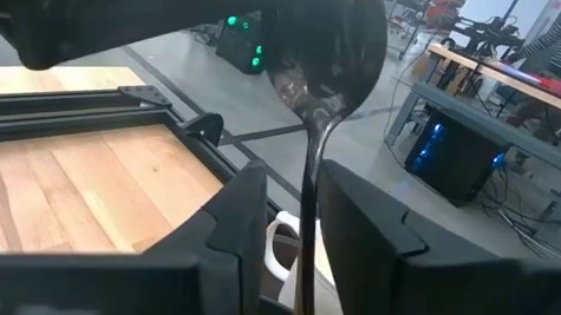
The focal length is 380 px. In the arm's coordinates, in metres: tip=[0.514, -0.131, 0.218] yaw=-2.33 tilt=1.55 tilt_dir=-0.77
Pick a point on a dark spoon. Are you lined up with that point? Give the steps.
Dark spoon: pixel (333, 15)
Spot straight below the gripper: below the picture
Error right in the picture ≈ 0.000 m
Error up in the picture ≈ 0.021 m
Picture right, in the arm's axes = (cos(yaw), sin(yaw)) = (cos(-2.33), sin(-2.33)) = (-0.688, -0.725)
Picture up, in the arm's axes = (-sin(yaw), cos(yaw)) = (0.725, -0.688)
Move = error right · picture right + error up · picture up = 0.000 · (-0.688, -0.725) + 0.021 · (0.725, -0.688) = (0.015, -0.014) m
Goal = tip + move = (0.514, -0.131) + (0.015, -0.014) = (0.529, -0.145) m
Length of the move = √(0.015² + (-0.014)²) = 0.021 m
Lined up (within 0.02 m)? 0.021 ≥ 0.02, so no
